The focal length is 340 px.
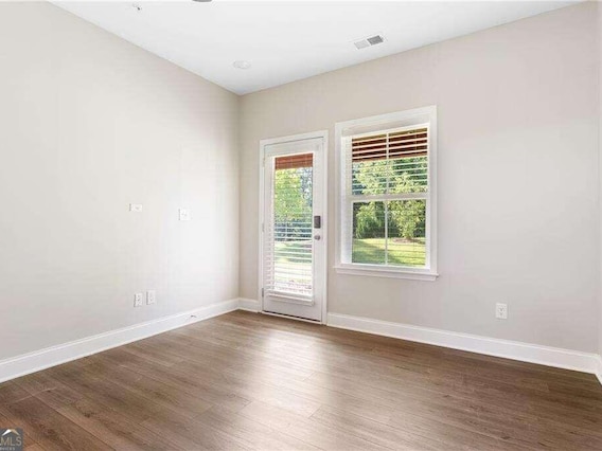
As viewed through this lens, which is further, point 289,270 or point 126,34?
point 289,270

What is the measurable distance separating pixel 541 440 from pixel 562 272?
4.82 ft

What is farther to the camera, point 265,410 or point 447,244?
point 447,244

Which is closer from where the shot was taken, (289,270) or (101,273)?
(101,273)

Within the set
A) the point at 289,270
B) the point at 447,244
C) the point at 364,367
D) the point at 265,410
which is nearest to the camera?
the point at 265,410

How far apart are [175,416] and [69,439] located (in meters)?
0.53

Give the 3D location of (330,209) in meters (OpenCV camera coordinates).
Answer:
(0.33, -0.19, 3.82)

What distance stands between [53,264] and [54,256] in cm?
6

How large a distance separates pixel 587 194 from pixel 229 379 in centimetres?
307

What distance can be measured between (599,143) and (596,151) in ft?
0.21

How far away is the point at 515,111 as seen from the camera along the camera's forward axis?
114 inches

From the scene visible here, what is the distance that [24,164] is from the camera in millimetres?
2490

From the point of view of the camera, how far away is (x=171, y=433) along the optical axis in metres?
1.80

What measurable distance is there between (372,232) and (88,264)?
271 centimetres

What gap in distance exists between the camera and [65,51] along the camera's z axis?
8.98ft

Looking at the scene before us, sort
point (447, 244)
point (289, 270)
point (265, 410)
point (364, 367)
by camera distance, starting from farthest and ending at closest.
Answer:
point (289, 270), point (447, 244), point (364, 367), point (265, 410)

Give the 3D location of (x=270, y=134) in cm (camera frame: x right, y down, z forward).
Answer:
(-39, -115, 427)

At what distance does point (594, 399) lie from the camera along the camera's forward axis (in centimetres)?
221

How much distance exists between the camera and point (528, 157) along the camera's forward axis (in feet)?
9.36

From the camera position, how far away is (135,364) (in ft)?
8.86

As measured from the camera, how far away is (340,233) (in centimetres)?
374

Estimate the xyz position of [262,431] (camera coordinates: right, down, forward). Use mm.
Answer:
(-211, 1121, 1828)

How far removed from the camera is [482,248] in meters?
3.03
